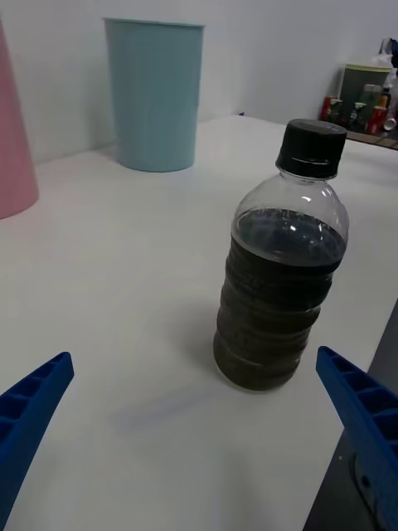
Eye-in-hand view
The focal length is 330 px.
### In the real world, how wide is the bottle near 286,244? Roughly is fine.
6 cm wide.

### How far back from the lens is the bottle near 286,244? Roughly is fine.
Depth: 17 cm.

